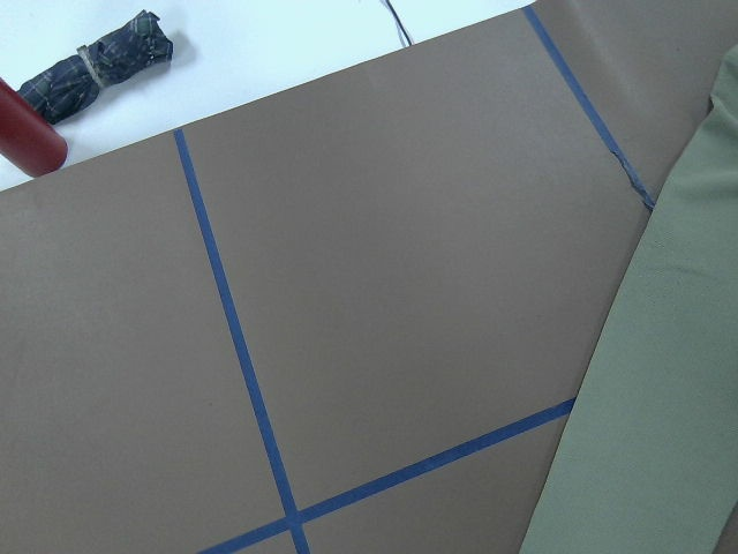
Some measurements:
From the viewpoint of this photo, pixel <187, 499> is 45 cm away.
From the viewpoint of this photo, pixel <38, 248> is 53 cm away.
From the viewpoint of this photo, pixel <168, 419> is 47 cm away.
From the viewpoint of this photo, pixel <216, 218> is 53 cm away.
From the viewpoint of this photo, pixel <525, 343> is 47 cm away.
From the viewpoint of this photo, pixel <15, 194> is 55 cm away.
